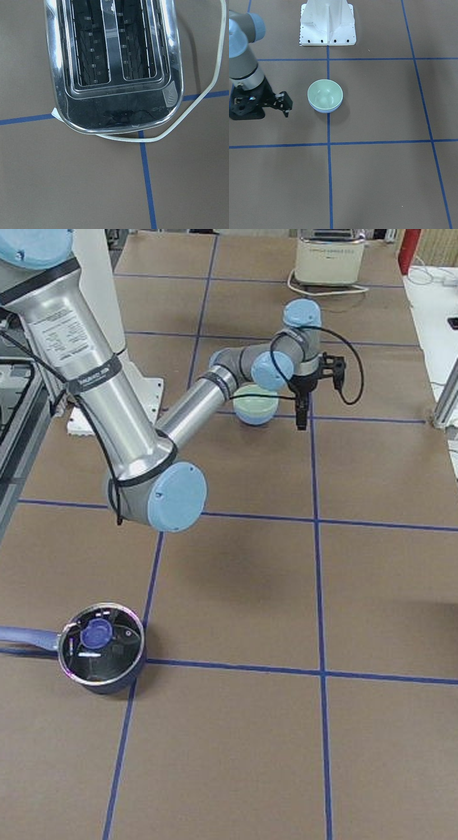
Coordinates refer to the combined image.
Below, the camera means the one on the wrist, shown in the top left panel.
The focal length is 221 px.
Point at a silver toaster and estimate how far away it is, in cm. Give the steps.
Pixel: (112, 62)
Edge pixels: (50, 69), (181, 60)
Size in the image = √((181 − 50)² + (69 − 60)²) = 131 px
True size ≈ 15.1 cm
Depth = focal length × true size / size in the image = 221 × 15.1 / 131 = 25.5 cm
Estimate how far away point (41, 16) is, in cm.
46.1
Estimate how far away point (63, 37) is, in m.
0.267
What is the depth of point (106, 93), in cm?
25.2
